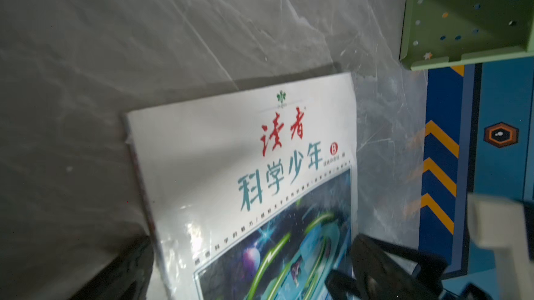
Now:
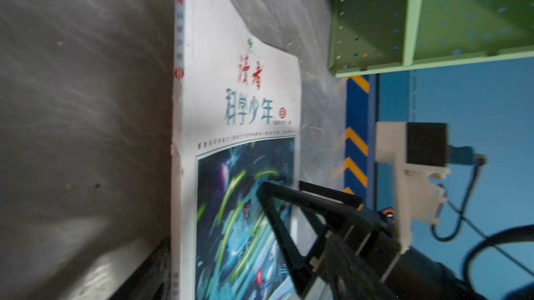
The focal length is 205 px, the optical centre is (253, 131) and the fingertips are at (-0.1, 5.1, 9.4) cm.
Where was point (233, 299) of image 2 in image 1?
out of view
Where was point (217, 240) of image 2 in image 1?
out of view
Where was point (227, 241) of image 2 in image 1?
out of view
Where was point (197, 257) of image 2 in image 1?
out of view
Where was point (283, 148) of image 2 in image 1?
[337, 185]
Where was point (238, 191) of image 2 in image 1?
[280, 258]
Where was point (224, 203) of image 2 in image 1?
[257, 280]
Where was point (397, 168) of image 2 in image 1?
[518, 267]
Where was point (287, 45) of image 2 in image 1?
[339, 56]
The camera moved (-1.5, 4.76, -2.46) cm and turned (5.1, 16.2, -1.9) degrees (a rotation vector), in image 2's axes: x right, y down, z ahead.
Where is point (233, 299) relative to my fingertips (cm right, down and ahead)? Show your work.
Match in image 1: out of view, so can't triangulate
Depth ≈ 15.4 cm
Right of the camera ≈ -1.5 cm
Down from the camera ≈ 11.9 cm
Offset = (right, down, depth) - fingertips = (-1.5, 11.9, 15.4) - (-0.1, 5.1, 9.4) = (-1.4, 6.8, 6.0) cm
Would closing now pinch that exact spot? no
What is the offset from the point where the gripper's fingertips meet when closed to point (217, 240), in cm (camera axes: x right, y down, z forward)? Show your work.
Match in image 1: out of view, so can't triangulate
Depth ≈ 13.1 cm
Right of the camera ≈ -2.3 cm
Down from the camera ≈ 6.5 cm
Offset = (right, down, depth) - fingertips = (-2.3, 6.5, 13.1) - (-0.1, 5.1, 9.4) = (-2.2, 1.4, 3.7) cm
Would closing now pinch that exact spot? no
